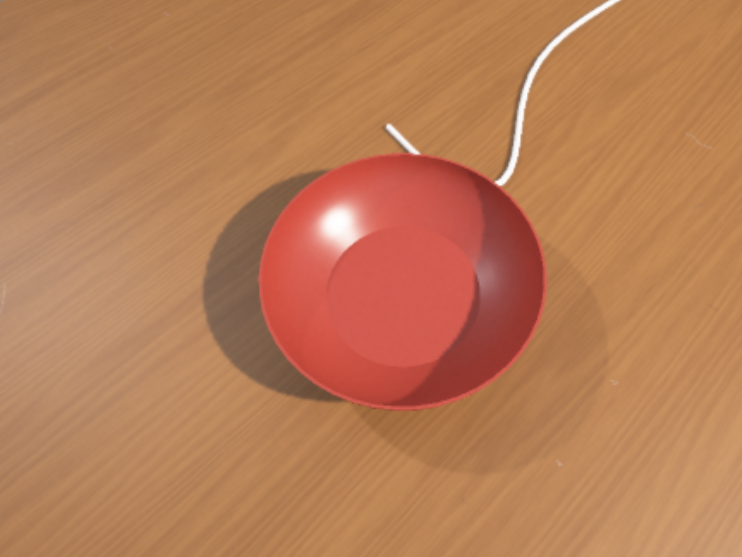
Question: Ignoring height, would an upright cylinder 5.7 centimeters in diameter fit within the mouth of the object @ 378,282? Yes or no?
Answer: Yes

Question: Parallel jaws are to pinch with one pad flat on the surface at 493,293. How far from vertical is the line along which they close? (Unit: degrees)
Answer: 34 degrees

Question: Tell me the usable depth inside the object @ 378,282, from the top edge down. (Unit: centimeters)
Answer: 2.7 centimeters

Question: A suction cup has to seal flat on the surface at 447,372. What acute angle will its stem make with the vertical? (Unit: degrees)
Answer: 36 degrees

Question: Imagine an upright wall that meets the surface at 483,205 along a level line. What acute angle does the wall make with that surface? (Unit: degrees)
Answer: 39 degrees

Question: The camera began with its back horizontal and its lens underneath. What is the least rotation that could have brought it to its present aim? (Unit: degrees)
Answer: 27 degrees

